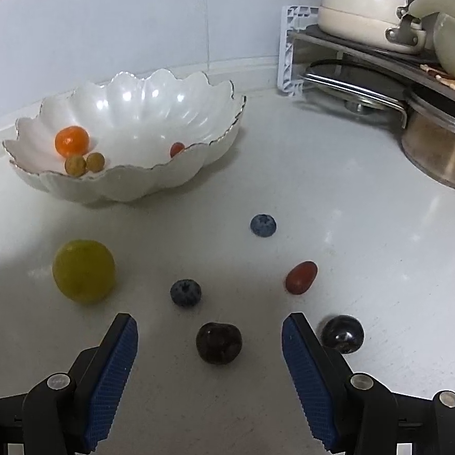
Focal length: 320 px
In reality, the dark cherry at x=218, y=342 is 0.029 m wide.
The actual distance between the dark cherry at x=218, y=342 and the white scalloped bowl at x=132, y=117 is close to 0.364 m.
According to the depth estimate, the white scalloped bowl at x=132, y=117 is 0.437 m from the camera.
